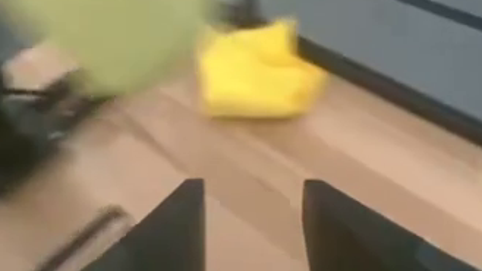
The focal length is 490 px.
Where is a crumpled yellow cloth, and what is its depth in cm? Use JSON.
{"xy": [249, 69], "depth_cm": 63.4}
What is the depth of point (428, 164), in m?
0.545
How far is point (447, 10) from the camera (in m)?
1.942
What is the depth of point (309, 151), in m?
0.578
